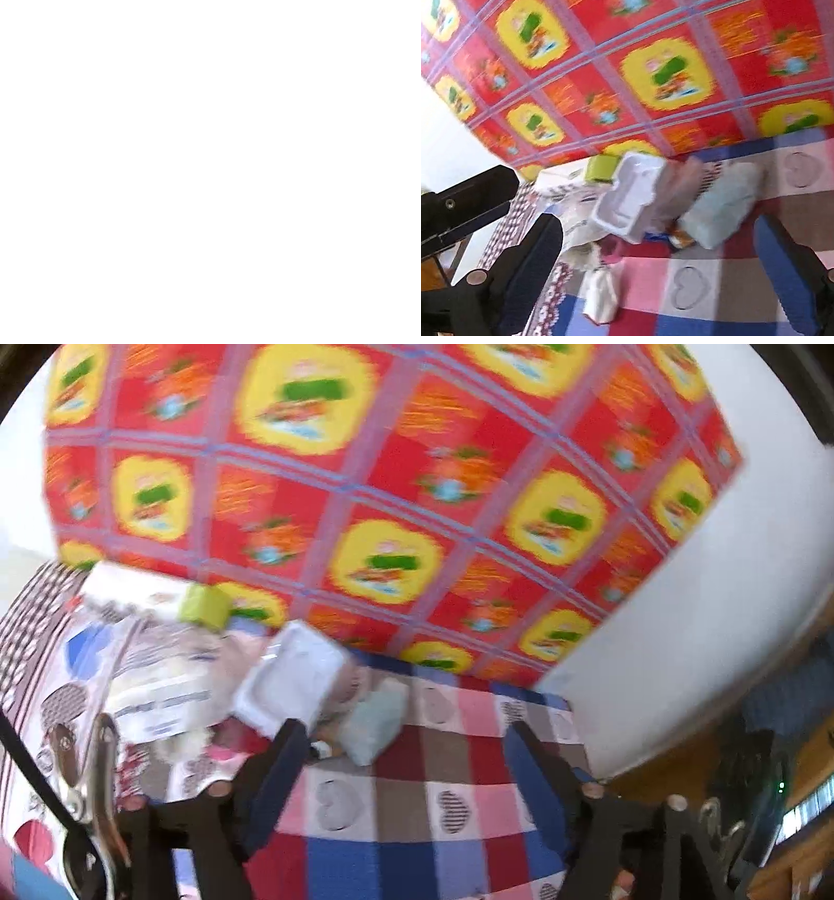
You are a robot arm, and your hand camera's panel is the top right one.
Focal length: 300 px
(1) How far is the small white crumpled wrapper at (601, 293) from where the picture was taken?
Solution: 378 millimeters
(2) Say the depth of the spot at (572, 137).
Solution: 552 millimeters
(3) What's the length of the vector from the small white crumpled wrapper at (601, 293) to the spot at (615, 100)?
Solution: 284 millimeters
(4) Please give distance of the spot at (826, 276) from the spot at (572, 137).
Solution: 517 millimeters
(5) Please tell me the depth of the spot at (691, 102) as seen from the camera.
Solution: 403 millimeters
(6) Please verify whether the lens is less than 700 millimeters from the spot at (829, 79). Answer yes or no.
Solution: Yes
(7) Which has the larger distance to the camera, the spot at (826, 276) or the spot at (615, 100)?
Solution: The spot at (615, 100)
